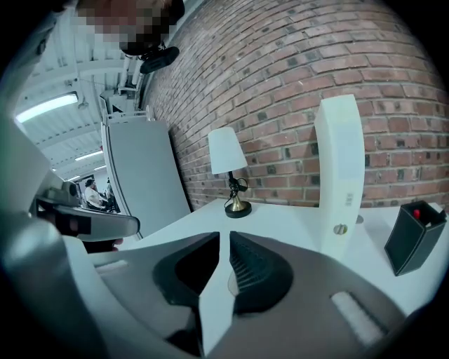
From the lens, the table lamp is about 16 inches away.
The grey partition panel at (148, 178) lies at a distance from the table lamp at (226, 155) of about 28 inches.
